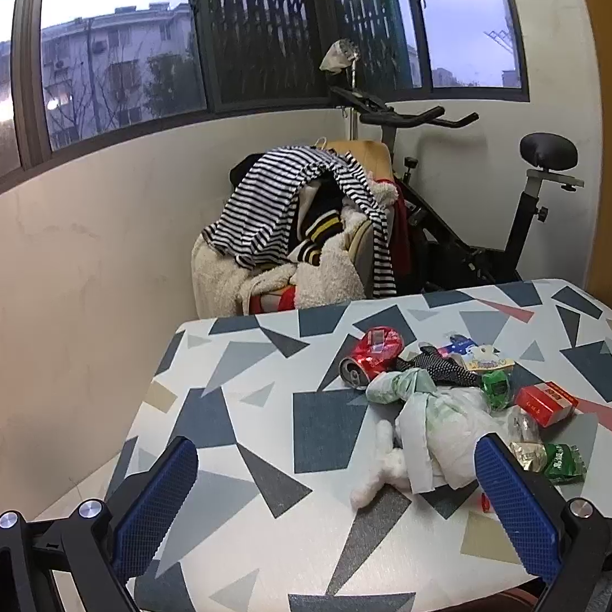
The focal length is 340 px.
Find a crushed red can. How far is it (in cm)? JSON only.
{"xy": [377, 352], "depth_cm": 50.1}
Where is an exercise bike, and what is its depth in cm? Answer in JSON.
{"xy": [444, 261], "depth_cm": 116.8}
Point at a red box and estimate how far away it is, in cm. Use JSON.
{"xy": [549, 404], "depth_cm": 34.9}
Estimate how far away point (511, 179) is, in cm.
113.7
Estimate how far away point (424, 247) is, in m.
1.274
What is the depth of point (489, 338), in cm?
55.6
